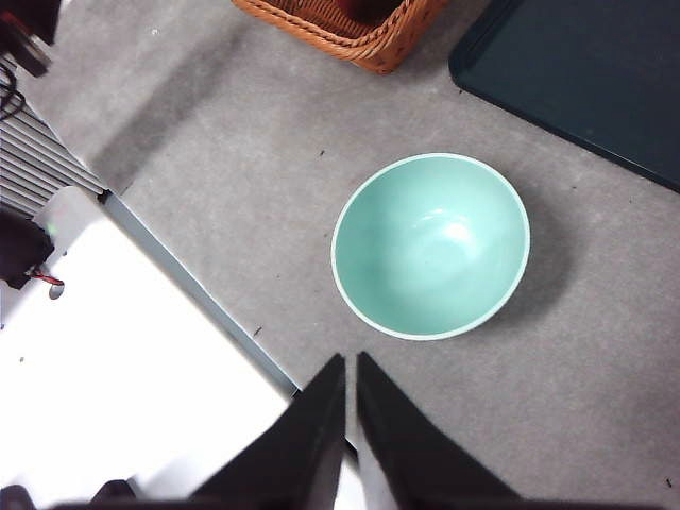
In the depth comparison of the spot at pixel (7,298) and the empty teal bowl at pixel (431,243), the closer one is the empty teal bowl at pixel (431,243).
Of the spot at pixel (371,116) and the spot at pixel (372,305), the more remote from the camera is the spot at pixel (371,116).
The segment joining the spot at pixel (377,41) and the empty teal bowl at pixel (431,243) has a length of 15 centimetres.
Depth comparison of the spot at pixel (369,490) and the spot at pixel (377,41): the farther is the spot at pixel (377,41).
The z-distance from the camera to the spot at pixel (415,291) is 33 centimetres.
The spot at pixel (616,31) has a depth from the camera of 35 centimetres.
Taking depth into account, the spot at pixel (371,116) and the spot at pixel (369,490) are 34 centimetres apart.
